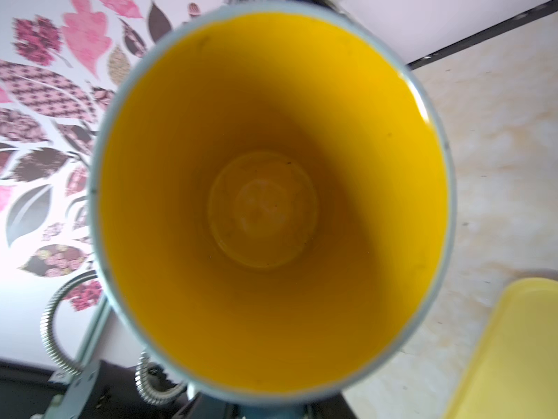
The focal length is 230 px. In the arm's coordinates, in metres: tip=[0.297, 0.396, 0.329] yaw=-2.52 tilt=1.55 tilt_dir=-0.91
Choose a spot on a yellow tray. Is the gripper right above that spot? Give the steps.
Yellow tray: at (541, 370)
Spot straight below the gripper: right of the picture
Offset right in the picture: about 0.011 m (measured in the arm's xy plane; from this camera angle, the point appears left of the landing spot)
Offset up in the picture: about 0.061 m
Picture right, in the arm's axes = (cos(yaw), sin(yaw)) = (cos(-2.52), sin(-2.52)) = (-0.813, -0.582)
Picture up, in the arm's axes = (-sin(yaw), cos(yaw)) = (0.582, -0.813)
Move = offset right * picture right + offset up * picture up = 0.011 * (-0.813, -0.582) + 0.061 * (0.582, -0.813) = (0.027, -0.056) m
Goal = tip + move = (0.297, 0.396) + (0.027, -0.056) = (0.324, 0.340) m
Distance to move = sqrt(0.027^2 + (-0.056)^2) = 0.062 m
Lined up (within 0.02 m)? 0.062 >= 0.02, so no
